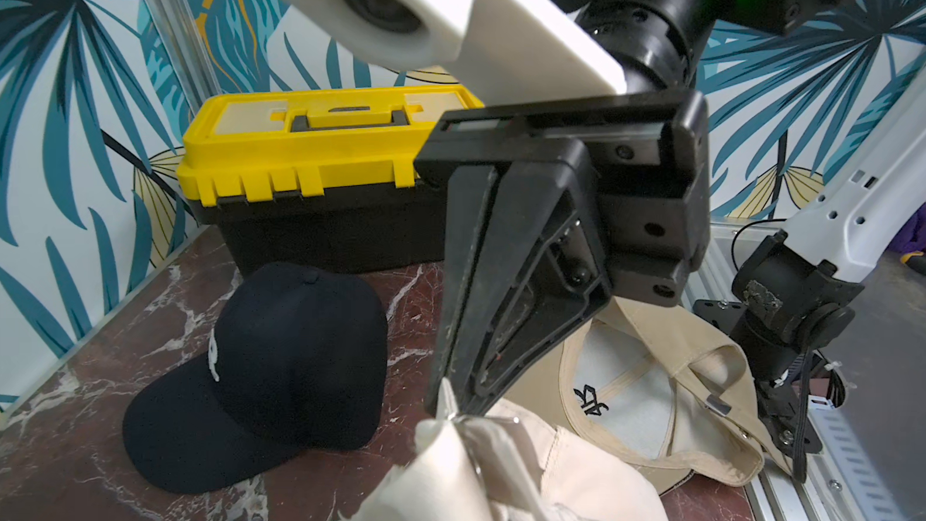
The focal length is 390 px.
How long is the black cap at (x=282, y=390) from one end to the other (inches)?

About 9.8 inches

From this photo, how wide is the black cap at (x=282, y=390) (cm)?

About 14.8 centimeters

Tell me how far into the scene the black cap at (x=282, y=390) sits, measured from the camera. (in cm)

About 33.0 centimeters

